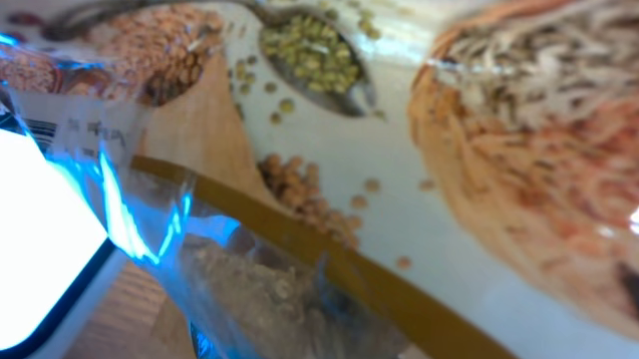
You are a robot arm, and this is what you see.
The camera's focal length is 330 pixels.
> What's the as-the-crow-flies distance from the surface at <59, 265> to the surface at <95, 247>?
About 0.6 inches apart.
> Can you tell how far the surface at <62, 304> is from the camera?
4.7 inches from the camera.
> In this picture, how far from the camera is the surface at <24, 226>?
Close to 4.7 inches.
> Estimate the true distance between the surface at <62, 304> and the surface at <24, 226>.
Roughly 1.3 inches.
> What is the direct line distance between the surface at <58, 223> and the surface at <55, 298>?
I'd say 1.1 inches.
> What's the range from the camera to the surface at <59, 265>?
Roughly 4.8 inches from the viewpoint.
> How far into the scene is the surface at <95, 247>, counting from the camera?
The surface at <95, 247> sits about 5.3 inches away.
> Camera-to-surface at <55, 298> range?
4.6 inches, roughly.
